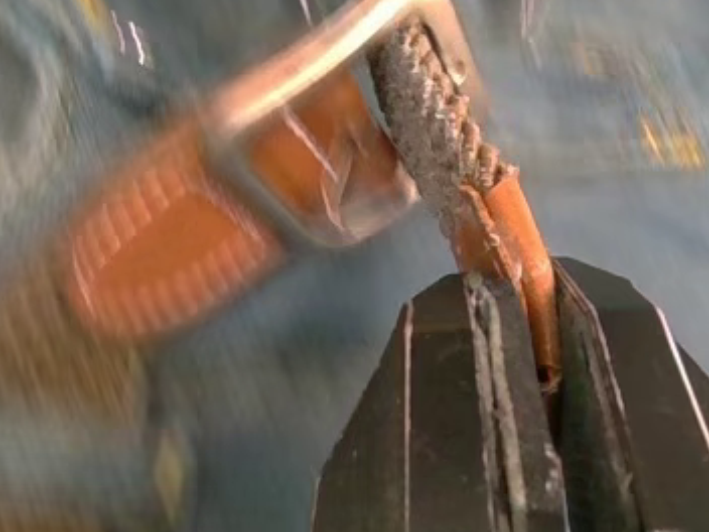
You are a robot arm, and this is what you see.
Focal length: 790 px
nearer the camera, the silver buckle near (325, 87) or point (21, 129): silver buckle near (325, 87)
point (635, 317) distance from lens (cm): 7.3
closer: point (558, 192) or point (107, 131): point (107, 131)
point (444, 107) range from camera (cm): 10.1
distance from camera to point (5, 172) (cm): 15.5
